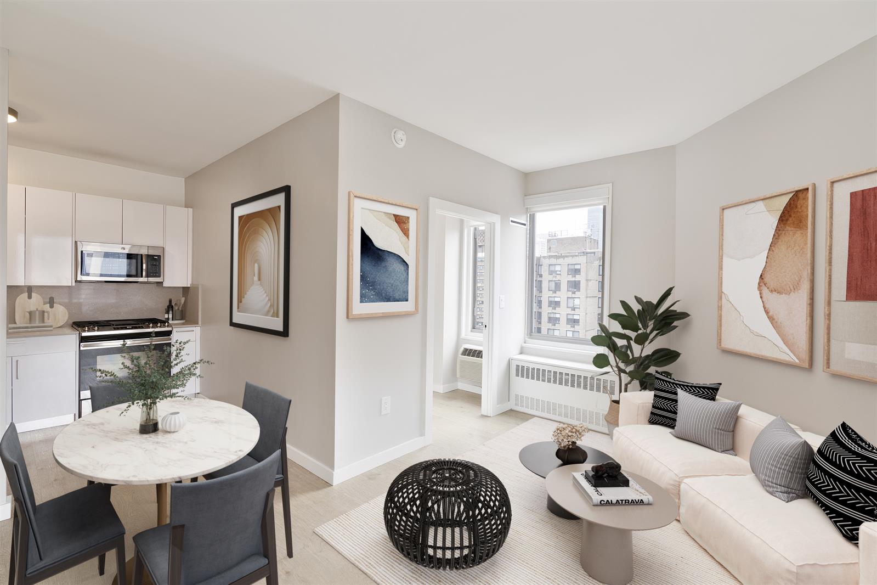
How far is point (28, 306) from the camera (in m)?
4.172
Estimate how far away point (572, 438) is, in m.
2.535
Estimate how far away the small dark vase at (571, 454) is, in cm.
250.8
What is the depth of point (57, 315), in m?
4.355
